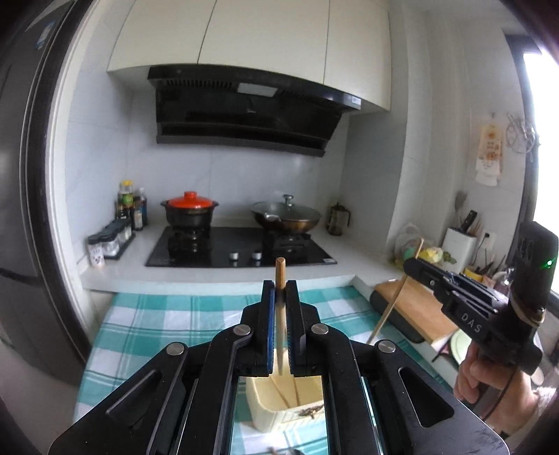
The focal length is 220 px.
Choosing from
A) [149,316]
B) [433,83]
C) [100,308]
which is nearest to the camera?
[149,316]

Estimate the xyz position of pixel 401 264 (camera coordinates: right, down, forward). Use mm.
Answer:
(571, 152, 870)

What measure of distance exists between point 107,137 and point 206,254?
0.68 m

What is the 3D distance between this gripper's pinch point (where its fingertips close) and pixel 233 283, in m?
0.57

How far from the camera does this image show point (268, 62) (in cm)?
63.1

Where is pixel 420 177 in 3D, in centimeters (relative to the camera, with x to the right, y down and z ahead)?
(69.5, -26.2, 86.2)

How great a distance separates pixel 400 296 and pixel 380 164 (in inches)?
25.70

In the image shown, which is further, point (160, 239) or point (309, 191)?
point (309, 191)

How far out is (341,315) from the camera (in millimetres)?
646

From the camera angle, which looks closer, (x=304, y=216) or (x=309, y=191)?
(x=304, y=216)

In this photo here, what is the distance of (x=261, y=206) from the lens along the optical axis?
96.8 cm

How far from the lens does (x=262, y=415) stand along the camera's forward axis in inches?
9.81

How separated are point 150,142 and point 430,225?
1468mm

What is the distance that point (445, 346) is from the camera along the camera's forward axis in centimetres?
39.8

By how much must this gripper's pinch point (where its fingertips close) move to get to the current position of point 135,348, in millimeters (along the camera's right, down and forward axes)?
(-355, 254, 262)

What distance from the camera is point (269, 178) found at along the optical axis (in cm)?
118.1

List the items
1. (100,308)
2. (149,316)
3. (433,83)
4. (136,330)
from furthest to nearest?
(433,83)
(100,308)
(149,316)
(136,330)

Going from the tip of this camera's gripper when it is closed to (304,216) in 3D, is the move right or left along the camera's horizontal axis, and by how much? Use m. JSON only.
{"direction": "right", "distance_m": 0.114}

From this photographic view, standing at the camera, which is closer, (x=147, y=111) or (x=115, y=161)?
(x=115, y=161)

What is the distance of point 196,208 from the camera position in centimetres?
78.8

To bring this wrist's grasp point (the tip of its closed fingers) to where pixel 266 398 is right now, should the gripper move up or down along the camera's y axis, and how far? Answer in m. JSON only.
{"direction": "down", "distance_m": 0.265}

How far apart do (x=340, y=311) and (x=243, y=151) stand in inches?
35.58

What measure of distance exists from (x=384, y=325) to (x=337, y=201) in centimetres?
89.0

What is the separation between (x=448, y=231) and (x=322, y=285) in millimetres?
643

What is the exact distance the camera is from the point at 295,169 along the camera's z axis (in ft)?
3.94

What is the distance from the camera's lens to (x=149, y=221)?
1.05 m

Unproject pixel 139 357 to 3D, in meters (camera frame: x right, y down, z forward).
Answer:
(-0.329, 0.299, 0.371)
